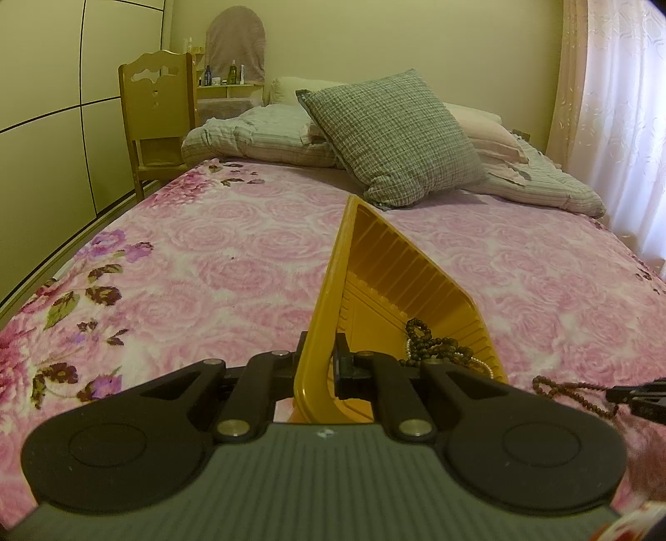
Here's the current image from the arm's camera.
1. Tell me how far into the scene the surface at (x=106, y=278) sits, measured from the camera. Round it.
Approx. 37 cm
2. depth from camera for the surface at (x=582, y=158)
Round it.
Approx. 140 cm
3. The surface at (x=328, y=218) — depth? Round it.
Approx. 61 cm
